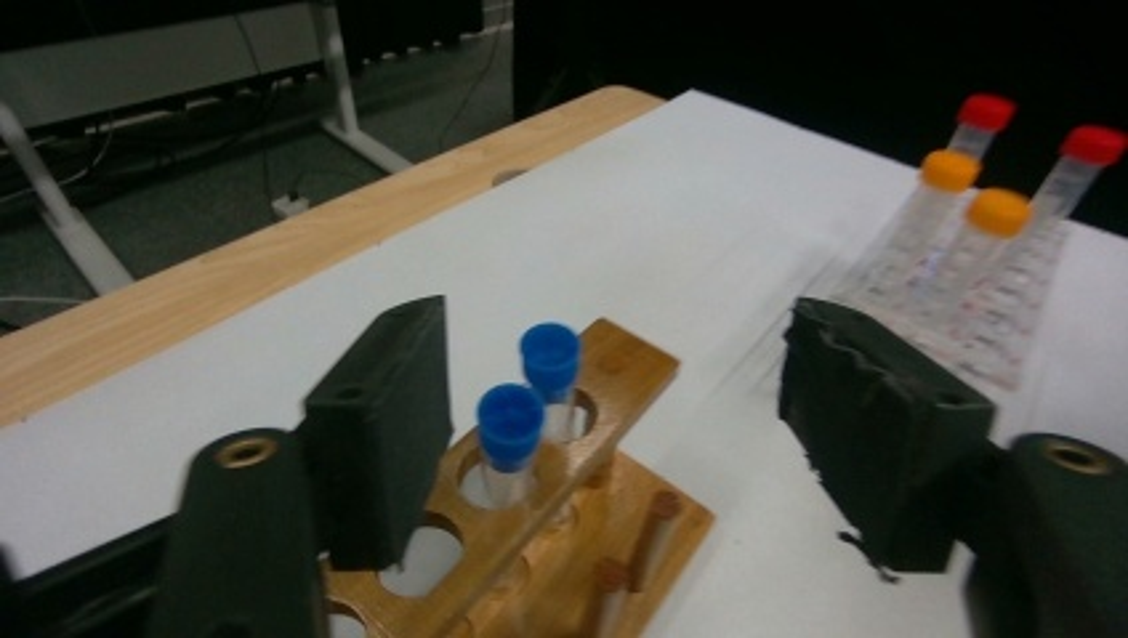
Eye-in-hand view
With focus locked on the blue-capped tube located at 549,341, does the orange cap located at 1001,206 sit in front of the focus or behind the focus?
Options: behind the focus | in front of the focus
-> behind the focus
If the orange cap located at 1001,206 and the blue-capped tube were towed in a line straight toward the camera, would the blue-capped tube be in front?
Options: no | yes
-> yes
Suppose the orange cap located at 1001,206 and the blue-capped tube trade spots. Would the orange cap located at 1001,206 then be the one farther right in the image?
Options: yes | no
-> no
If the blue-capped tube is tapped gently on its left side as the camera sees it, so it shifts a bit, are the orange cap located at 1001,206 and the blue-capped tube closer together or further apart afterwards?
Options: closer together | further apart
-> closer together
